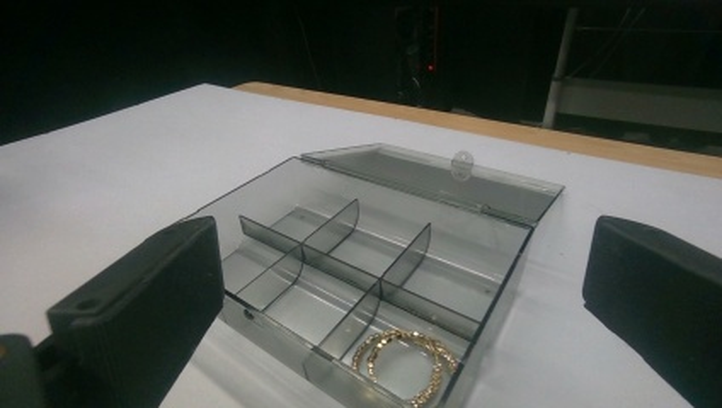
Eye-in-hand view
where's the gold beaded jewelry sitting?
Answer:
in a compartment of the clear grey box
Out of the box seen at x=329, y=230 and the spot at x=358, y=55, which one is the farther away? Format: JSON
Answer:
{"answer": "spot at x=358, y=55"}
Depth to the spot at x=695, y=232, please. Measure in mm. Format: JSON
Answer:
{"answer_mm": 258}
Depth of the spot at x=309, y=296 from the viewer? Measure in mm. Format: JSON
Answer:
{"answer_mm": 224}
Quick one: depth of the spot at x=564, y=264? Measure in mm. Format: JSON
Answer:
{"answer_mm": 238}
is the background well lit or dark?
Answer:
The background is mostly dark, while the white tabletop is lit better.
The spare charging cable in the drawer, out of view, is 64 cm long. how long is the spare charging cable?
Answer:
The spare charging cable is 64 cm long.
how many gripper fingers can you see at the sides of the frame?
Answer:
two
